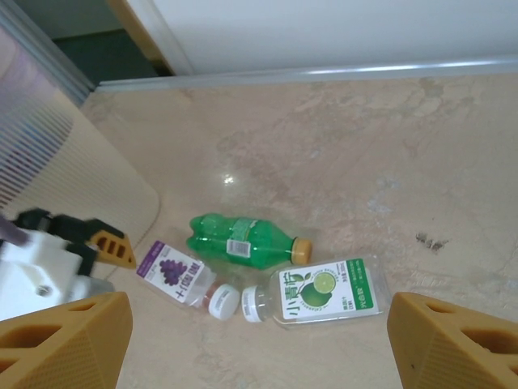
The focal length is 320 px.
What is the fingertip distance to the grape-label bottle near (180, 275)?
A) 110.5 cm
B) 60.6 cm
C) 33.2 cm
D) 18.2 cm
C)
whats the distance gripper tips -> the tan cap
A) 27.8 cm
B) 47.0 cm
C) 16.4 cm
D) 9.7 cm
A)
